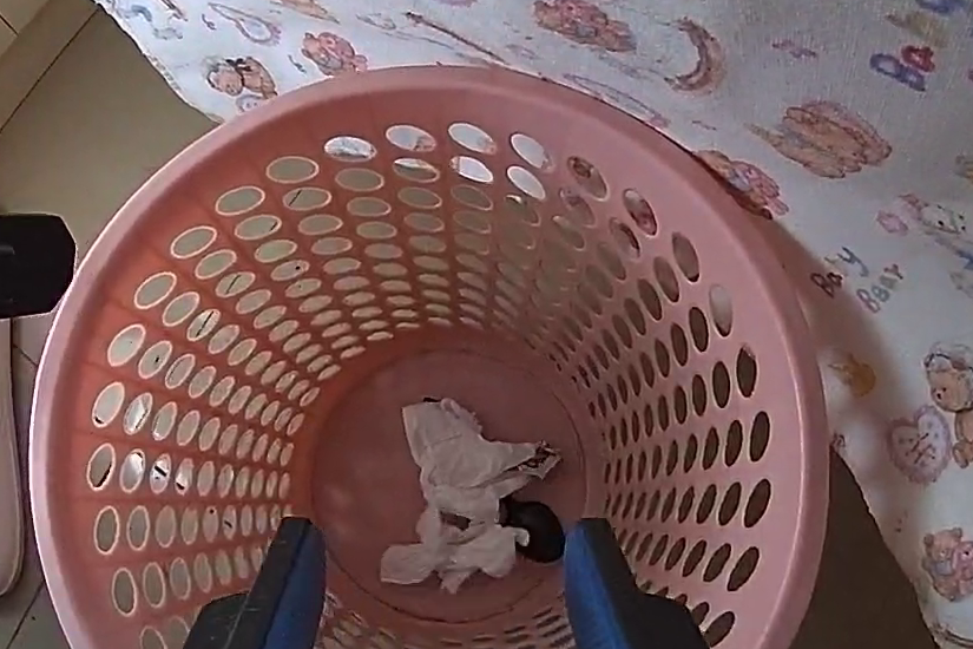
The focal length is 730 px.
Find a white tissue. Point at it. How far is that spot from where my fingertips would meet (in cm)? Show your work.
Where the fingertips would meet: pixel (452, 549), depth ≈ 12.9 cm
White tissue: pixel (469, 473), depth ≈ 39.2 cm
Ahead = object depth − fingertip depth = 39.2 − 12.9 = 26.3 cm
Right of the fingertips ≈ 1.2 cm
Down from the fingertips ≈ 3.1 cm
Straight-line distance = √(ahead² + right² + down²) = √(26.3² + 1.2² + 3.1²) = 26.5 cm
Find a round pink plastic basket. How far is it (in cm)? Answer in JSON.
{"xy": [372, 244], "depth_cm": 30.8}
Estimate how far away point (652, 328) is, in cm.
27.9
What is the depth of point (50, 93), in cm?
47.6
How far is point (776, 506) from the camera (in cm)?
20.0
